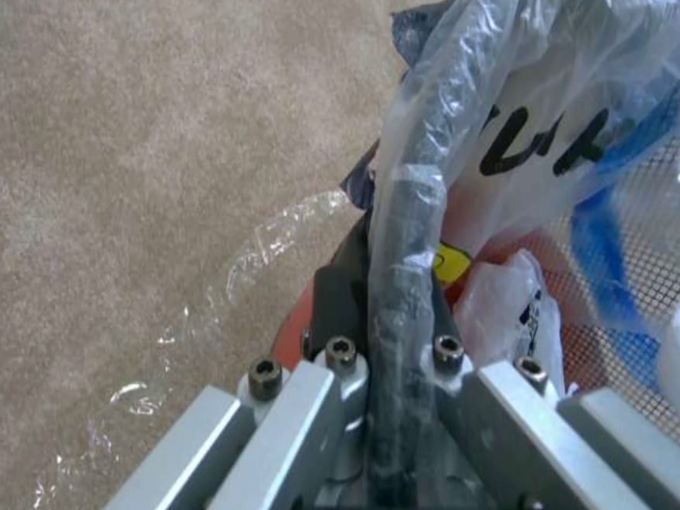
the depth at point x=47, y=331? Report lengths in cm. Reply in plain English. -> The scene depth at point x=47, y=331 is 36.4 cm.
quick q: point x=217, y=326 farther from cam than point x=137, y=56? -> No
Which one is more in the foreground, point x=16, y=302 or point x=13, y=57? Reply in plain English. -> Point x=16, y=302 and point x=13, y=57 differ in depth, and the closer of them is point x=16, y=302.
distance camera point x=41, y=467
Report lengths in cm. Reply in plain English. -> The z-distance from the camera to point x=41, y=467 is 32.7 cm.
